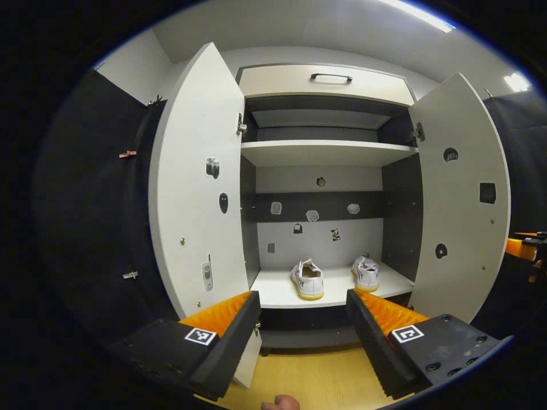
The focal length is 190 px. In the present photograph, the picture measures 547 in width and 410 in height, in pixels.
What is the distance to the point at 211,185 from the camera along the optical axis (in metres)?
0.274

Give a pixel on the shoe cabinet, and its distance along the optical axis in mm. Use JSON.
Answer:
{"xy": [324, 154], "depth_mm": 497}

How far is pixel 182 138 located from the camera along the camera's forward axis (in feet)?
0.606

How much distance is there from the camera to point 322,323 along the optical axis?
481 mm

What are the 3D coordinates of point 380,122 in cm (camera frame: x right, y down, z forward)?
(38.0, -35.2, 52.3)

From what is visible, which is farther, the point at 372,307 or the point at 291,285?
the point at 291,285

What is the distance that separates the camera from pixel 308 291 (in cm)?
41.7

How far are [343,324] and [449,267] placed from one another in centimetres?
40.5

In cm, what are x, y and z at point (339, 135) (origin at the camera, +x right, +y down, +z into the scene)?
(24.7, -31.2, 62.9)

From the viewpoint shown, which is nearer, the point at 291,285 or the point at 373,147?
the point at 373,147

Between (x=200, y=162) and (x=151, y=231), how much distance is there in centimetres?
13.0

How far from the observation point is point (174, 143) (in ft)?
0.560

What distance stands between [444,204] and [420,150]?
0.616 ft

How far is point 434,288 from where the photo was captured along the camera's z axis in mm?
258

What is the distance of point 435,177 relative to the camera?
30.0 cm

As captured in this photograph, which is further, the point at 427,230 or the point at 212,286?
the point at 427,230

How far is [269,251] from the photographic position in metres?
0.679

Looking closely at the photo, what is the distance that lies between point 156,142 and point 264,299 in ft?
1.502
